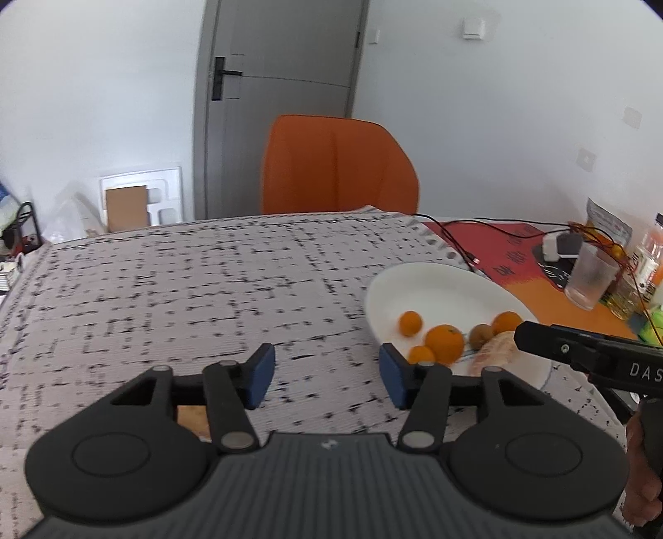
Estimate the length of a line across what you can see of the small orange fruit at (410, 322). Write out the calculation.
Real span ≈ 2.5 cm
Opposite edges: (410, 310), (410, 336)
Span in pixels = 336 - 310 = 26 px
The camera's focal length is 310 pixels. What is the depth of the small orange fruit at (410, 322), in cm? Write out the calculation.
Distance from the camera = focal length × real span / span in pixels = 310 × 2.5 / 26 = 29.8 cm
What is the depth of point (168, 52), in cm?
104.6
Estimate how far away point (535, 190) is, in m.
0.750
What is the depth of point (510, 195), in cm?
84.4
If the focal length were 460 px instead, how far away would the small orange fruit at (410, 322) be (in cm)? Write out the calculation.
Distance from the camera = focal length × real span / span in pixels = 460 × 2.5 / 26 = 44.2 cm
